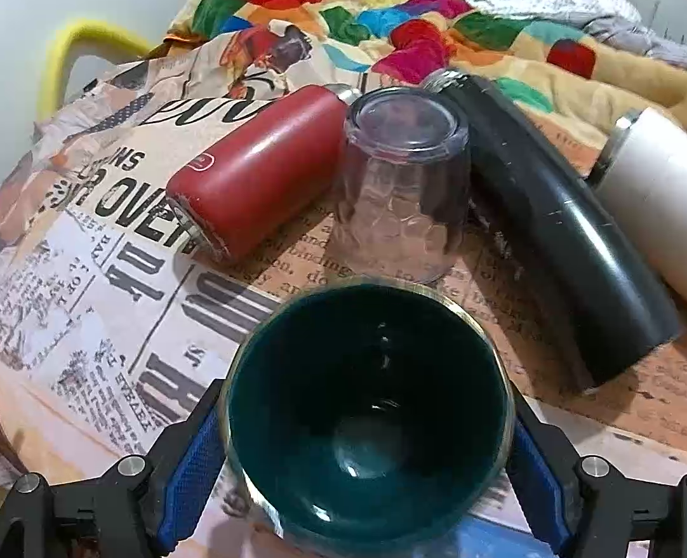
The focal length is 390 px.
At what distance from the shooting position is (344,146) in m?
0.16

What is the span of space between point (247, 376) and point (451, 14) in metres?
0.74

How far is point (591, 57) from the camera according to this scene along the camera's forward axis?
0.47 meters

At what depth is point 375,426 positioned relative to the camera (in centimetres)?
13.6

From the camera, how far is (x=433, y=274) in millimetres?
206

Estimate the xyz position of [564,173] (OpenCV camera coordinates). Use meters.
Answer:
(0.108, -0.052, 0.165)

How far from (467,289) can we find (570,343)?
6.8 cm

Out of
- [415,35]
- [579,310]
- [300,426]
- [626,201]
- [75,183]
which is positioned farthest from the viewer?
[415,35]

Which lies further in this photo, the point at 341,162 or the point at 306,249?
the point at 306,249

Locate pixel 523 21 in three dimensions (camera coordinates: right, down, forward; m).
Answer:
(0.323, -0.475, 0.550)

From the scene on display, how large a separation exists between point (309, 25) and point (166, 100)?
0.850 ft

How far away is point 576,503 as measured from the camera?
6.0 cm

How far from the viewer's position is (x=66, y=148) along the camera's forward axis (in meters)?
0.41

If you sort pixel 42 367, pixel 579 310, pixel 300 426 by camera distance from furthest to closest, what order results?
pixel 42 367 → pixel 579 310 → pixel 300 426

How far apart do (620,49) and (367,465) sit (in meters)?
0.73

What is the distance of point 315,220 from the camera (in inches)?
9.31

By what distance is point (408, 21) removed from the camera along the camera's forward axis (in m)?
0.56

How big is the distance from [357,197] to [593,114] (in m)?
0.47

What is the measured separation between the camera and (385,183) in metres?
0.16

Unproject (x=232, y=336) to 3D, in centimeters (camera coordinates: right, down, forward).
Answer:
(-5.8, 3.0, 20.0)

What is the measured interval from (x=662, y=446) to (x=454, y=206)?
175 millimetres

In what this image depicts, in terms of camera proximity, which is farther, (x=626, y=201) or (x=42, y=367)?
(x=42, y=367)

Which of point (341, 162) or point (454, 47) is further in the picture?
point (454, 47)
